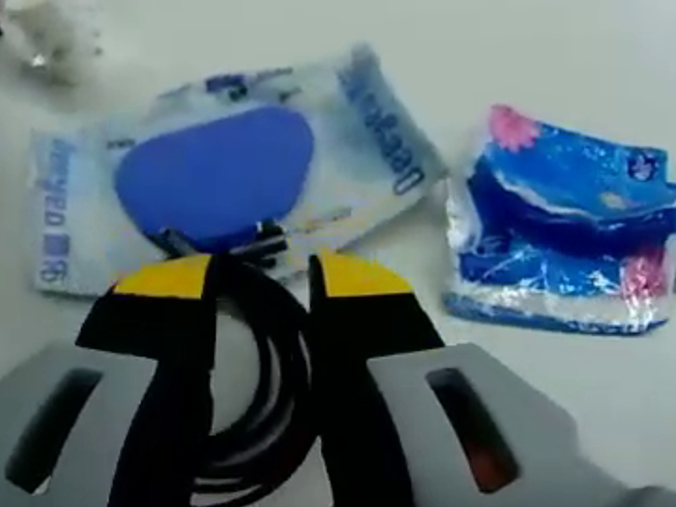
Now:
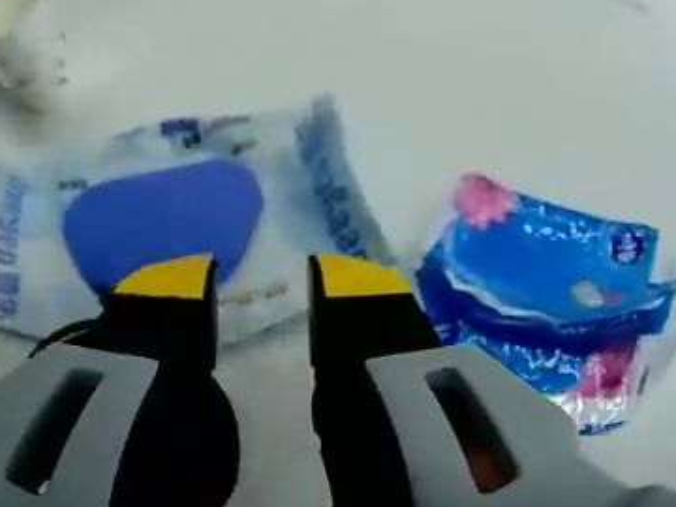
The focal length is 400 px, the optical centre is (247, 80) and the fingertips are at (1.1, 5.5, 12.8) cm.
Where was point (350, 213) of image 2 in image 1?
[401, 136]
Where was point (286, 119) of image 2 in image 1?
[327, 68]
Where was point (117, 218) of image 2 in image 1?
[169, 171]
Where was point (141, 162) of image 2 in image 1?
[189, 117]
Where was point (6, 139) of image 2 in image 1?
[40, 112]
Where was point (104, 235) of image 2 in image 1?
[157, 189]
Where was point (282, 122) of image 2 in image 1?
[324, 71]
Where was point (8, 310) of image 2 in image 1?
[59, 272]
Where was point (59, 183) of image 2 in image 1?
[106, 142]
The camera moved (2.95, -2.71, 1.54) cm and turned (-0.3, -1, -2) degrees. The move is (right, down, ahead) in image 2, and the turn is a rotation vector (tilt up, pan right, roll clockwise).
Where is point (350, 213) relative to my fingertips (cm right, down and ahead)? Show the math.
Same point in image 1: (401, 136)
Lens distortion: small
Corrected for the turn = (401, 136) rotated by (0.3, 1, 2) degrees = (407, 140)
Disparity in y = 140 − 213 = -73 px
Pixels from centre = 140 − 80 = 60 px
Depth = (focal length × move down − pixels from centre × move ahead) ÷ disparity = (400 × (-2.71) − 60 × 1.54) ÷ (-73) = (-1084 − 92.4) ÷ (-73) = -1176.4 ÷ (-73) = 16.1 cm
Right of the camera ≈ 4.4 cm
Down from the camera ≈ 5.6 cm
Offset = (right, down, depth) − fingertips = (4.4, 5.6, 16.1) − (1.1, 5.5, 12.8) = (3.3, 0.1, 3.3) cm
Between the fingers? no
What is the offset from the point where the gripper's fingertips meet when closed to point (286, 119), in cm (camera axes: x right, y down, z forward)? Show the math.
Same point in image 1: (327, 68)
Lens distortion: small
Corrected for the turn = (327, 68) rotated by (0.3, 1, 2) degrees = (335, 69)
Disparity in y = 69 − 119 = -50 px
Pixels from centre = 69 − 80 = -11 px
Depth = (focal length × move down − pixels from centre × move ahead) ÷ disparity = (400 × (-2.71) − (-11) × 1.54) ÷ (-50) = (-1084 − (-16.94)) ÷ (-50) = -1067.06 ÷ (-50) = 21.3 cm
Right of the camera = (x − centre x) × depth ÷ focal length = (286 − 247) × 21.3 ÷ 400 = 2.1 cm
Down from the camera = (y − centre y) × depth ÷ focal length = (119 − 80) × 21.3 ÷ 400 = 2.1 cm
Offset = (right, down, depth) − fingertips = (2.1, 2.1, 21.3) − (1.1, 5.5, 12.8) = (1.0, -3.4, 8.5) cm
Between the fingers? no
